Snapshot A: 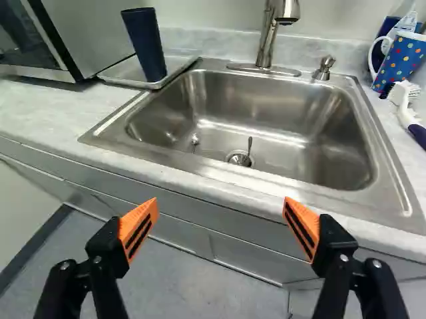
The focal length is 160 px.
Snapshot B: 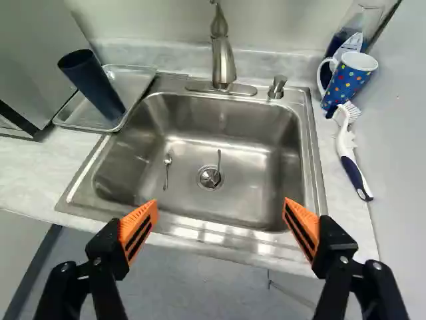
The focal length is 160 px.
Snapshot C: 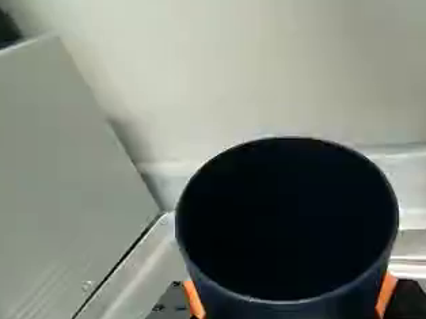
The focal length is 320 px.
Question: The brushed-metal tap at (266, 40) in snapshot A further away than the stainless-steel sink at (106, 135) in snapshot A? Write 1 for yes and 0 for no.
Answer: 1

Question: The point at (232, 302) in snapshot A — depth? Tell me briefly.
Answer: 82.5 cm.

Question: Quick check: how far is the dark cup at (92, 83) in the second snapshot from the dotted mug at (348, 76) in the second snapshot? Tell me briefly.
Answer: Looks like 65.5 cm.

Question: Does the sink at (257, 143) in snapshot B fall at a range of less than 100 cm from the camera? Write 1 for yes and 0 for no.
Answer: 1

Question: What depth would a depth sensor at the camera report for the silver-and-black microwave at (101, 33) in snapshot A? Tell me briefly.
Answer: The depth is 46.6 cm.

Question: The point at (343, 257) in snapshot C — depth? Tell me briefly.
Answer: Roughly 15.2 cm.

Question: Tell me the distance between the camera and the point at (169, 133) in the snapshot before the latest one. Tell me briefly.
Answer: Its depth is about 70.3 cm.

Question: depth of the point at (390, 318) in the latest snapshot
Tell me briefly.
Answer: Roughly 10.7 cm.

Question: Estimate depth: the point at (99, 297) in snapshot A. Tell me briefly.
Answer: Roughly 8.4 cm.

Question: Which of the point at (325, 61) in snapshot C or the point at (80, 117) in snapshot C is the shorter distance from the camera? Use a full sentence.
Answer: The point at (325, 61) in snapshot C is nearer the lens.

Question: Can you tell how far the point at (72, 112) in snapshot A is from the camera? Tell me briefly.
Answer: Approximately 40.9 cm.

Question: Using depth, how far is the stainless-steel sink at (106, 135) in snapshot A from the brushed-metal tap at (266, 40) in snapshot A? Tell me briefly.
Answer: ~51.3 cm

